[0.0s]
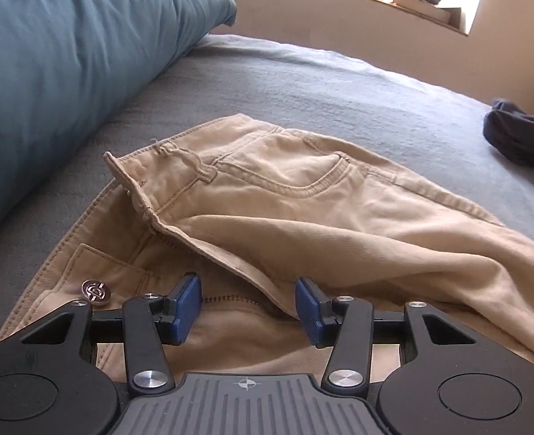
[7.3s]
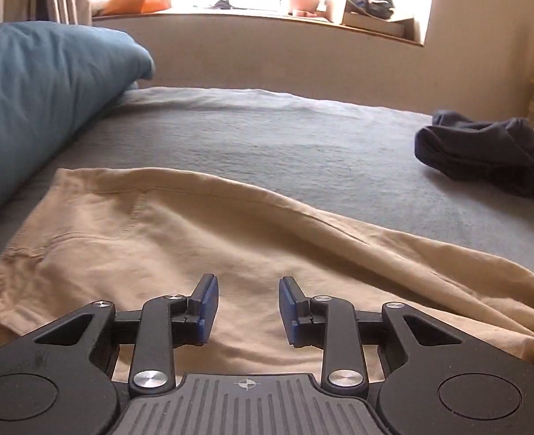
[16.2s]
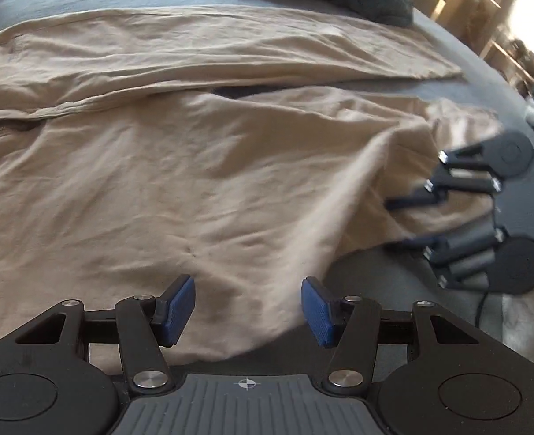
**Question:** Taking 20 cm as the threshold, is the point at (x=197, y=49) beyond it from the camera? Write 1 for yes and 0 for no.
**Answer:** 1

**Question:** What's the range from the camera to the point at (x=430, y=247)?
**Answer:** Looks like 27.0 cm.

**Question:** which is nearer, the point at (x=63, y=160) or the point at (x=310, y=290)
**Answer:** That's the point at (x=310, y=290).

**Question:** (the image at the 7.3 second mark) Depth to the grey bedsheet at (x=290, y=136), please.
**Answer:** Close to 47.2 cm.

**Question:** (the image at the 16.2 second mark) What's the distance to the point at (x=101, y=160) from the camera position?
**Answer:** The depth is 21.9 cm.

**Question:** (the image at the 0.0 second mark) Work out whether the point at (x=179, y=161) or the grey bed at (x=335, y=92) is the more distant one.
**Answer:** The grey bed at (x=335, y=92), by depth.

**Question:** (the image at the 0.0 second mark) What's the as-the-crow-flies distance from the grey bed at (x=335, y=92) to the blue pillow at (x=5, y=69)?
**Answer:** Estimated: 40.5 cm.

